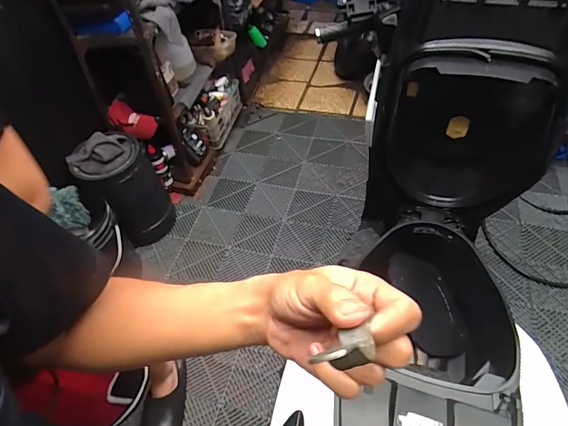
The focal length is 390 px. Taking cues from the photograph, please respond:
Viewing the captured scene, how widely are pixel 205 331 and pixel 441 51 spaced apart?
0.605 metres

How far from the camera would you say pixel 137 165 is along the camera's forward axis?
150.2cm

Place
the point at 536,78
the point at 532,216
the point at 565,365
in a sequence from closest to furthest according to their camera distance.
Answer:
1. the point at 536,78
2. the point at 565,365
3. the point at 532,216

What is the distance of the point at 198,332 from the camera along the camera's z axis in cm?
32.7

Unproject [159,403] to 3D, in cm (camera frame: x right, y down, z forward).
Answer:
(-39.7, 60.9, 123.0)

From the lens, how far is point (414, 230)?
2.997 feet

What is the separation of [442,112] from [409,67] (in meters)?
0.146

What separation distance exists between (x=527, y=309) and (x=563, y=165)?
0.885 meters

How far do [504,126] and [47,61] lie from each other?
1.447 metres

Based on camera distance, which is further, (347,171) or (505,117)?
(347,171)

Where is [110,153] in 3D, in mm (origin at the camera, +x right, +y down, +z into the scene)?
(-655, -224, 1454)

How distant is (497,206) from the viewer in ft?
2.738

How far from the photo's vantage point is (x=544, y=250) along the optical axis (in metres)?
1.616

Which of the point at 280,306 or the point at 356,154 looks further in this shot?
the point at 356,154

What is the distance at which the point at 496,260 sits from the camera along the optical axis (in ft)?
5.237

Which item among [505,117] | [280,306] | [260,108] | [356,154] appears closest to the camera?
[280,306]

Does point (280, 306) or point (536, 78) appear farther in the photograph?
point (536, 78)

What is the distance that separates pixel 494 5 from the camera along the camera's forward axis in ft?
1.967

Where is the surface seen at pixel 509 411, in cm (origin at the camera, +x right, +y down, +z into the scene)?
(32.4, 28.5, 55.3)

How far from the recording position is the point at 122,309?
0.347m

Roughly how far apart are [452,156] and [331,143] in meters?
1.322

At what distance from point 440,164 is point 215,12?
1371 millimetres

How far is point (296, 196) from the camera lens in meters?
1.938
